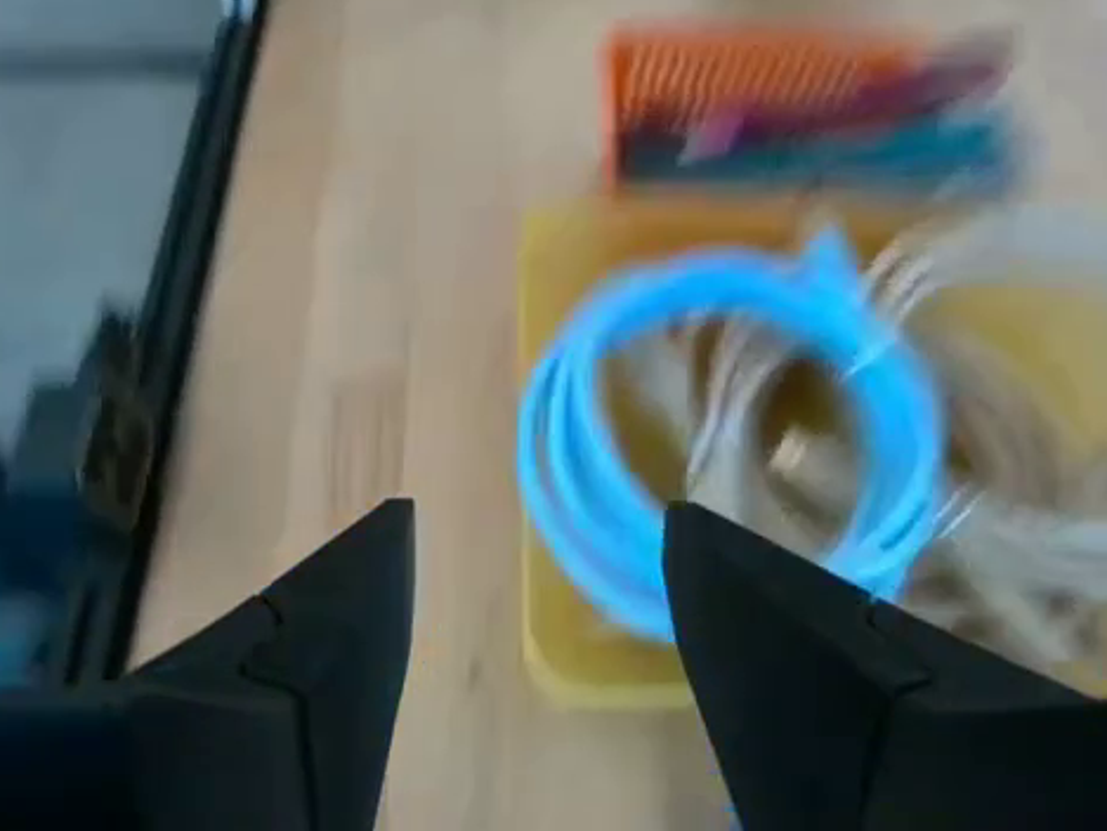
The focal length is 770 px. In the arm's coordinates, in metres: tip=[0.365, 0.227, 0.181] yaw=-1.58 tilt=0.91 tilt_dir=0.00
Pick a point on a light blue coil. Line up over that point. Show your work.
Light blue coil: pixel (591, 508)
Spot straight below the gripper: (509, 742)
Offset right in the image ≈ 0.024 m
Offset up in the image ≈ 0.057 m
Image right, in the arm's axes = (cos(yaw), sin(yaw)) = (cos(-1.58), sin(-1.58)) = (-0.009, -1.000)
Image up, in the arm's axes = (-sin(yaw), cos(yaw)) = (1.000, -0.009)
Move = offset right × image right + offset up × image up = 0.024 × (-0.009, -1.000) + 0.057 × (1.000, -0.009) = (0.057, -0.025) m
New position = tip + move = (0.365, 0.227) + (0.057, -0.025) = (0.422, 0.202) m
Distance to move = √(0.057² + (-0.025)²) = 0.062 m
Already lined up (within 0.02 m)? 0.062 ≥ 0.02, so no
